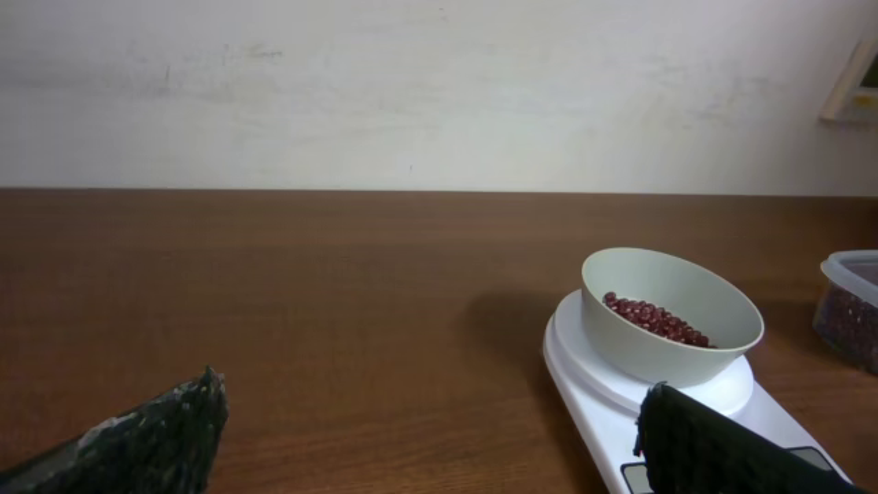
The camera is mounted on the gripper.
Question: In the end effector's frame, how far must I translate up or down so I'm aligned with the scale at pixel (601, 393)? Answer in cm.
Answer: down 14.7 cm

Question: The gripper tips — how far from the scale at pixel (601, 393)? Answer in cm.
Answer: 23.9 cm

